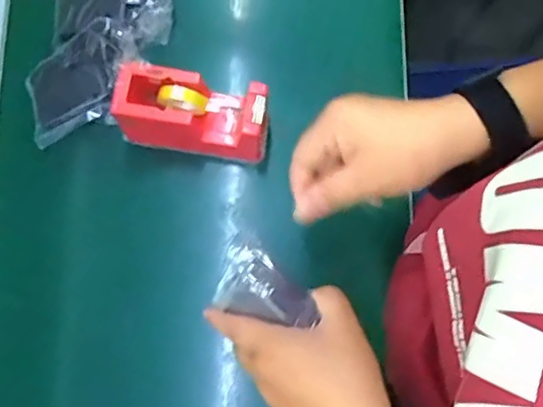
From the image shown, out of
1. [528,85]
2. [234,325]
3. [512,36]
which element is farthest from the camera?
[512,36]

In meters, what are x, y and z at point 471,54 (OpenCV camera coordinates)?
(0.338, -0.252, 0.922)

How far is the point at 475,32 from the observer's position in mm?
875

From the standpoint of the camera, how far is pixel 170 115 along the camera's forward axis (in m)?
0.452

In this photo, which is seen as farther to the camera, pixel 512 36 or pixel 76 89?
pixel 512 36

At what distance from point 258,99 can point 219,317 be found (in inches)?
7.40

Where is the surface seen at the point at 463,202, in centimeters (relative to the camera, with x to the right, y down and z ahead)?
(10.3, -0.1, 29.3)

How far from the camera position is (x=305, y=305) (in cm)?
35.6

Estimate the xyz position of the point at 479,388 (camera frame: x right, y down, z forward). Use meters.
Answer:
(0.082, 0.073, 0.214)

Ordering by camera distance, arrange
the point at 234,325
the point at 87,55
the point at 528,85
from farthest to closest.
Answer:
the point at 87,55 > the point at 234,325 > the point at 528,85

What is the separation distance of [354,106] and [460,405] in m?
0.174

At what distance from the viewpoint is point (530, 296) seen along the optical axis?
8.12 inches

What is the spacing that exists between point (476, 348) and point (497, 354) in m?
0.014

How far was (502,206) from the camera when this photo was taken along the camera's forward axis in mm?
241

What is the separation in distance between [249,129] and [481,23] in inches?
22.45

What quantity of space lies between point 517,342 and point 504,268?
0.031 meters

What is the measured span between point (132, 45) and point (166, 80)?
0.081 meters

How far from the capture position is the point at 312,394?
31.9cm

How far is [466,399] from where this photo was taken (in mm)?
219

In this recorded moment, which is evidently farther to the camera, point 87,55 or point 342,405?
point 87,55

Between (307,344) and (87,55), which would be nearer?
(307,344)

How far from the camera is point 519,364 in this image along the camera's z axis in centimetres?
20.0

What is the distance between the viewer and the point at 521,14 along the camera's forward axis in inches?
32.62
